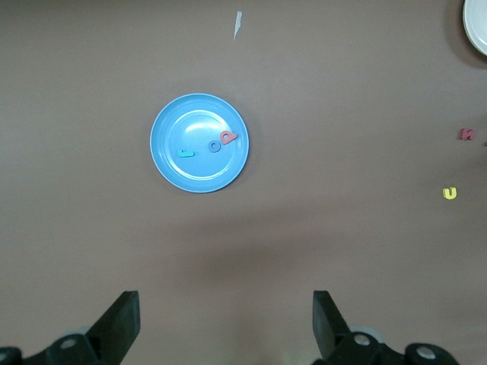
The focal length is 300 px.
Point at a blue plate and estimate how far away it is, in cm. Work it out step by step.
Position in the image: (172, 166)
Edges: (199, 93), (199, 192)
Size in pixels = 192 - 93 = 99 px
Physical size ≈ 19.8 cm
Depth = focal length * physical size / size in pixels = 300 * 19.8 / 99 = 60.0 cm
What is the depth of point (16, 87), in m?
0.599
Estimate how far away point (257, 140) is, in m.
0.613
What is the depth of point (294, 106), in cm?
60.4
